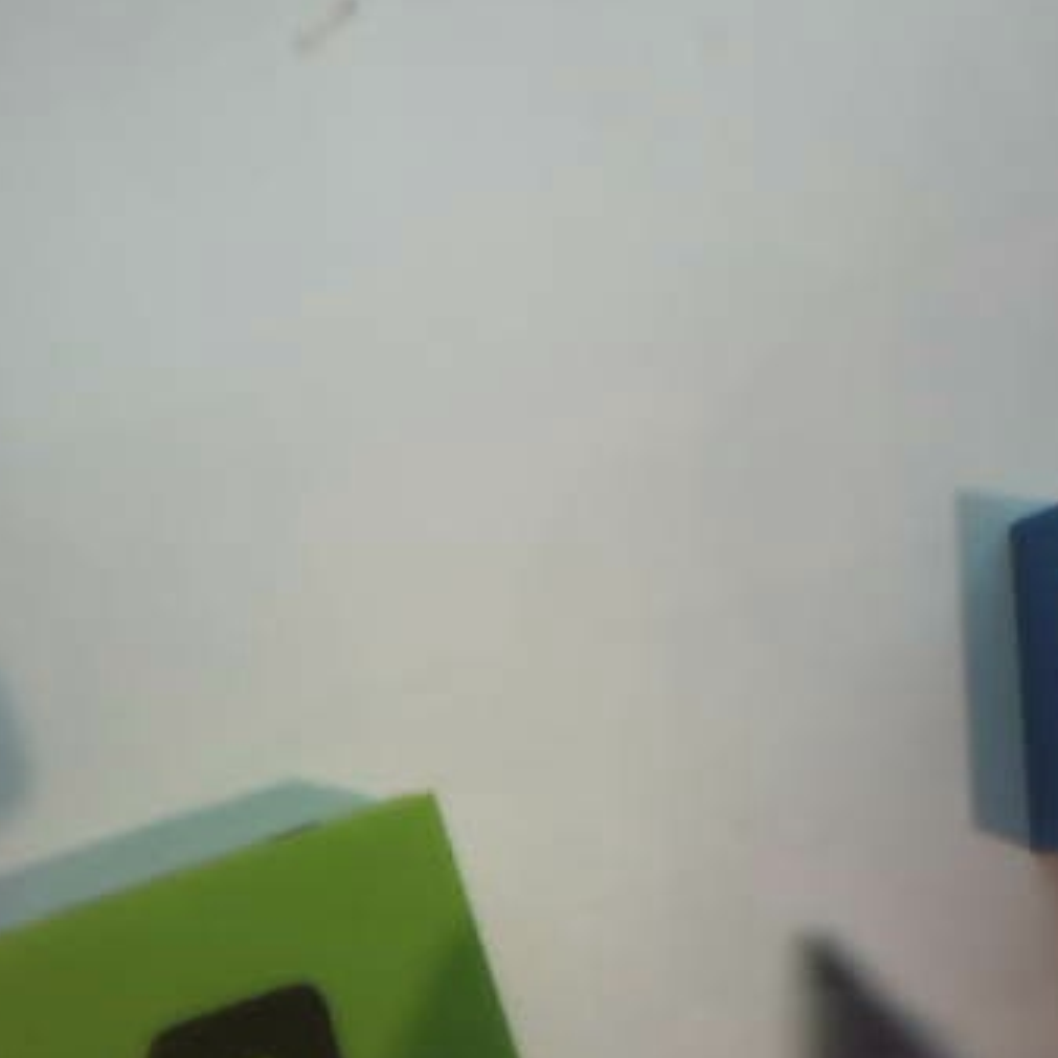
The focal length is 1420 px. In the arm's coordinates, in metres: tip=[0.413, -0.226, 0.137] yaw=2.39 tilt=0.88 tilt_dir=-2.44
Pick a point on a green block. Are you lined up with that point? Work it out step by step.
Green block: pixel (280, 1006)
Where the gripper would land if lowered straight down: (309, 983)
Offset right in the image ~ -0.002 m
Offset up in the image ~ -0.002 m
Image right, in the arm's axes = (cos(yaw), sin(yaw)) = (cos(2.39), sin(2.39)) = (-0.731, 0.683)
Image up, in the arm's axes = (-sin(yaw), cos(yaw)) = (-0.683, -0.731)
Move = offset right * image right + offset up * image up = -0.002 * (-0.731, 0.683) + (-0.002) * (-0.683, -0.731) = (0.003, 0.000) m
Target = tip + move = (0.413, -0.226) + (0.003, 0.000) = (0.416, -0.226) m
Length of the move = sqrt(0.003**2 + 0.000**2) = 0.003 m
Lined up (within 0.02 m)? 0.003 < 0.02, so yes
